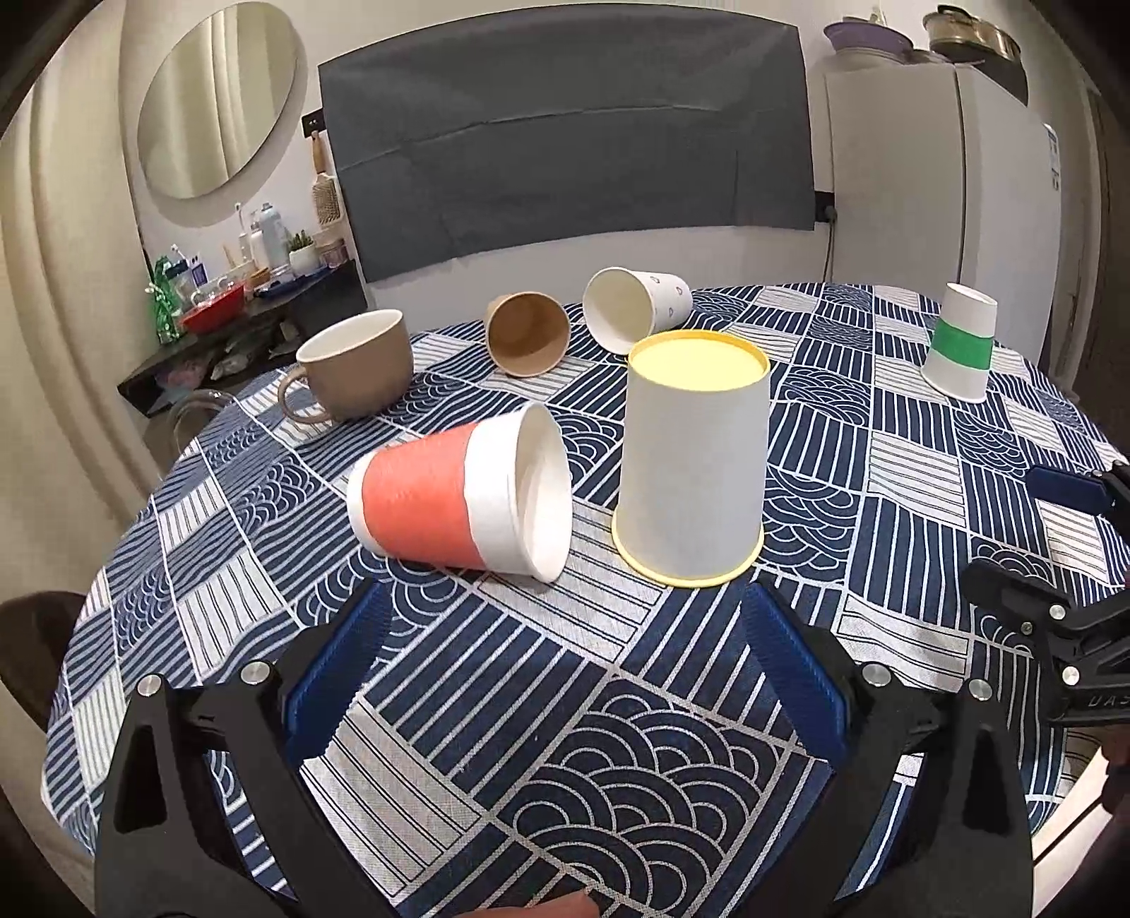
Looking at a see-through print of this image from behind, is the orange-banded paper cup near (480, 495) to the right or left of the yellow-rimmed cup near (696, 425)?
right

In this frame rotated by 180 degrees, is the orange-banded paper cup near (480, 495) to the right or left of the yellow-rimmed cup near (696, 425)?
right

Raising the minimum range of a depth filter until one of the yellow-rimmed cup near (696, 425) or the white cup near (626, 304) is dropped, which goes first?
the yellow-rimmed cup

